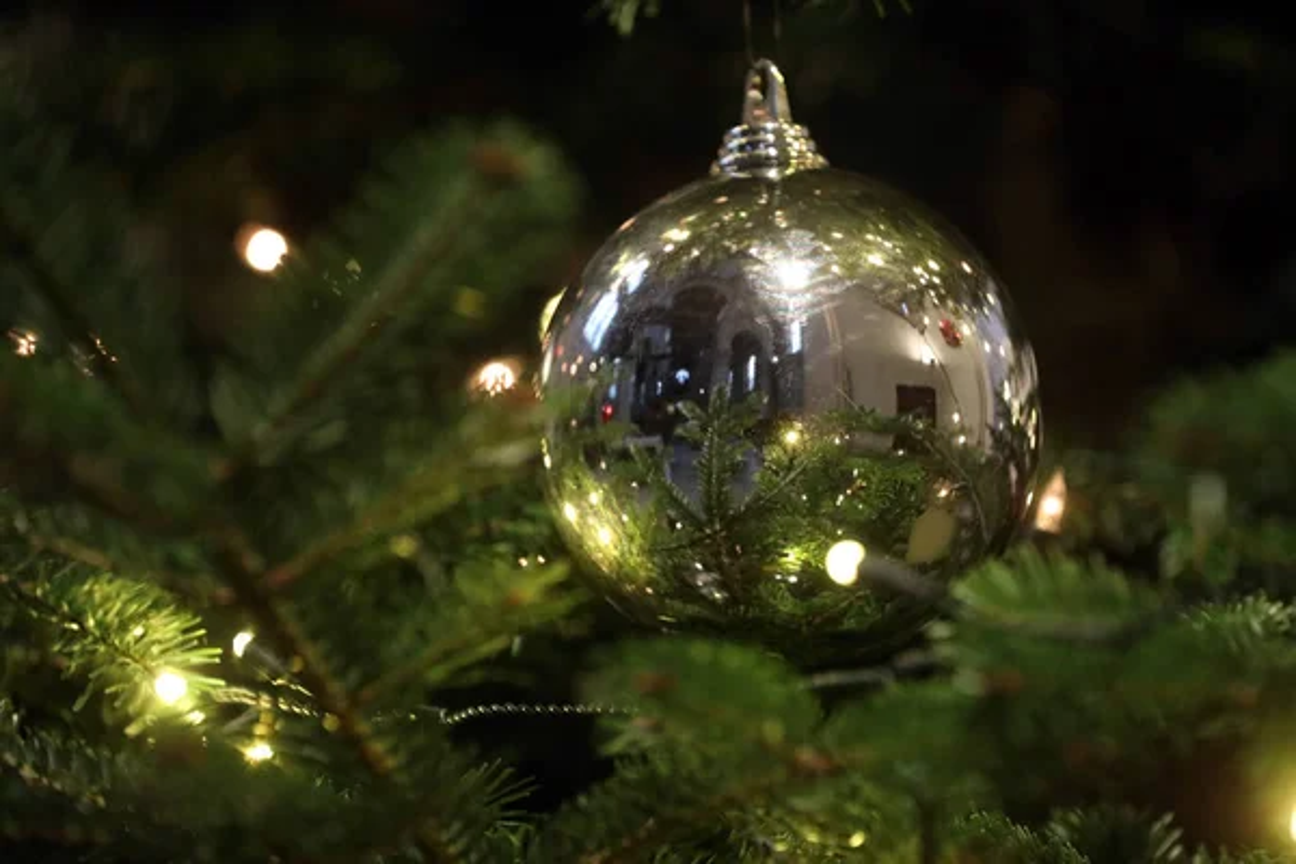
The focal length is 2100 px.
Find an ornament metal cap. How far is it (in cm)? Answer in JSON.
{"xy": [767, 132], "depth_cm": 32.0}
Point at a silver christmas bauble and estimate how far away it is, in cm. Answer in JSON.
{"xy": [787, 402], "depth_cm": 28.7}
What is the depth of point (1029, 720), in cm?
22.3
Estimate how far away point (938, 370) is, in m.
0.29
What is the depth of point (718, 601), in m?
0.30
